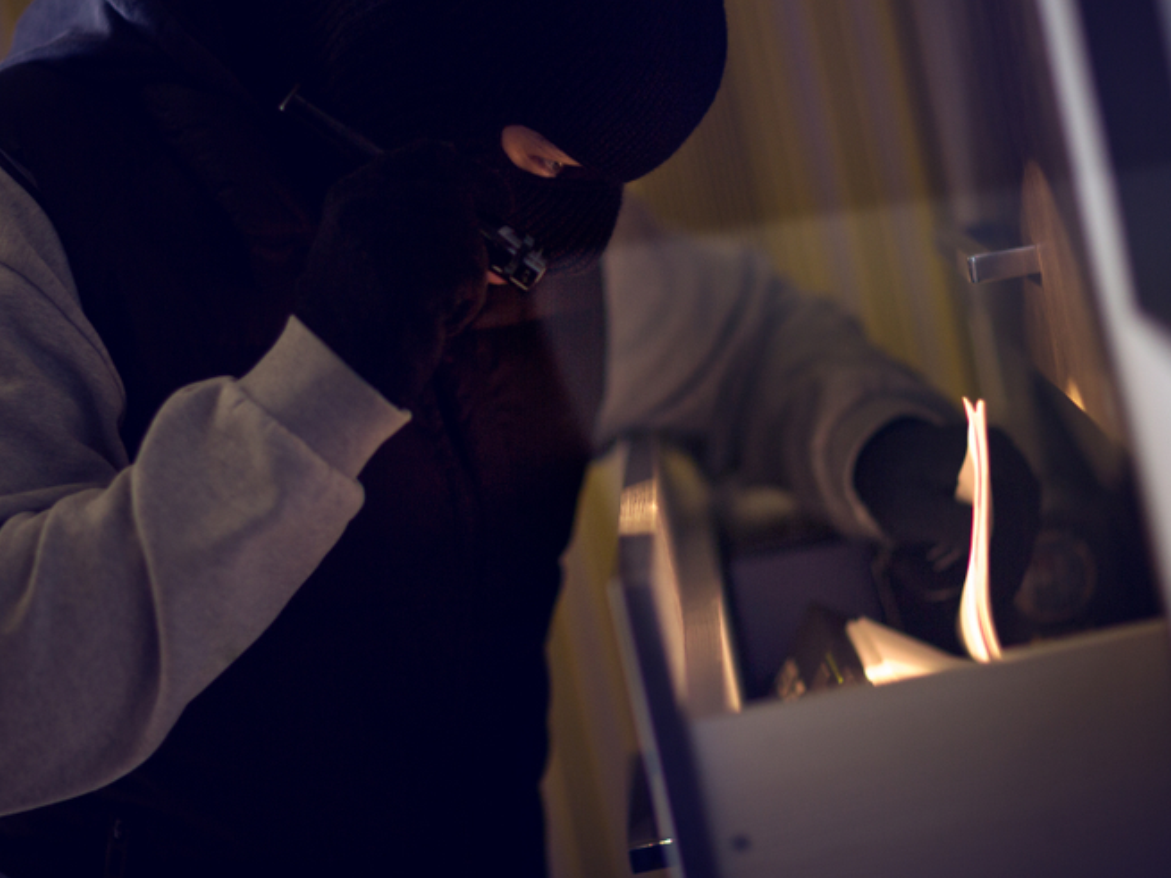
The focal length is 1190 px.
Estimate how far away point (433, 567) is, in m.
0.744
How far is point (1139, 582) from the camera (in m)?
0.637
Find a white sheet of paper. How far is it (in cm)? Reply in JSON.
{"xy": [980, 528], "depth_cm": 66.7}
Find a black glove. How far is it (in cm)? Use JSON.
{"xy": [399, 263], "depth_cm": 59.3}
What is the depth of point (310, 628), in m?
0.691
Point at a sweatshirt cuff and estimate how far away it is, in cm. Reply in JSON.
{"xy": [322, 399], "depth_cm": 56.2}
